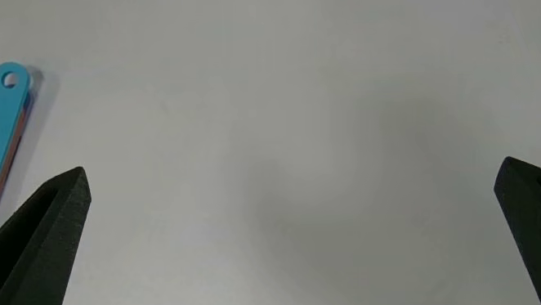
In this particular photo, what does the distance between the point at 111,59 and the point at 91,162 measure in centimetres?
5.9

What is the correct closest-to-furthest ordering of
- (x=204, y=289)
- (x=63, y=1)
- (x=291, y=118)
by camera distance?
(x=204, y=289) < (x=291, y=118) < (x=63, y=1)

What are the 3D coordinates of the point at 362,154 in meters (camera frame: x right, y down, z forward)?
(0.048, 0.002, 0.280)

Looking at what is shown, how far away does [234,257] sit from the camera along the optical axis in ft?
0.88

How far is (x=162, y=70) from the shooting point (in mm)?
296

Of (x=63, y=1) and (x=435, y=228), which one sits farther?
(x=63, y=1)

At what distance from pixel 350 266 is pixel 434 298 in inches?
1.73

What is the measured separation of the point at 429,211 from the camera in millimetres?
271

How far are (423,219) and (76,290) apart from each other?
0.599 ft

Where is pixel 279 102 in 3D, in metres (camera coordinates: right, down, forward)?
(0.005, -0.026, 0.289)

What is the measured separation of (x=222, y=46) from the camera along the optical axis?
0.979 ft

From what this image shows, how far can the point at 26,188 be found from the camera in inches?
11.13

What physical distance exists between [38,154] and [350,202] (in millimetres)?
170

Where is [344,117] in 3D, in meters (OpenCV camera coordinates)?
(0.039, -0.018, 0.286)

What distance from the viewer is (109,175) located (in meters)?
0.28

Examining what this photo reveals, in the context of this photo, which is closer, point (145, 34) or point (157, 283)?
point (157, 283)

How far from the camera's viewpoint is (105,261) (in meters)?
0.27

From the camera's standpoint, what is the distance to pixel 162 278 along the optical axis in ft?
0.88

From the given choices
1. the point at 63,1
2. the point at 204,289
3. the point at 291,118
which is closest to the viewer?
the point at 204,289

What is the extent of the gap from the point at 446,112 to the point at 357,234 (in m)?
0.08

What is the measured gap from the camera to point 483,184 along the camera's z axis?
27.4 cm

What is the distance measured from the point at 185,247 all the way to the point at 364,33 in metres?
0.15

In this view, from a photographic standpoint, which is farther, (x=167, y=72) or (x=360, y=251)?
(x=167, y=72)
